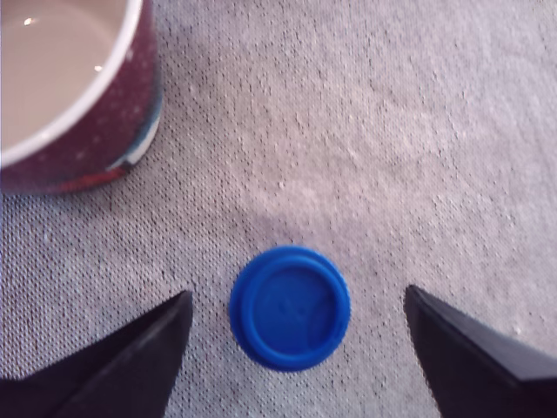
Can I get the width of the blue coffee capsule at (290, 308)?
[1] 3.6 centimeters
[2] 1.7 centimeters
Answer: 1
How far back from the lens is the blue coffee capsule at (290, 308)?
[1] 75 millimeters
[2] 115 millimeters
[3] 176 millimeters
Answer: 2
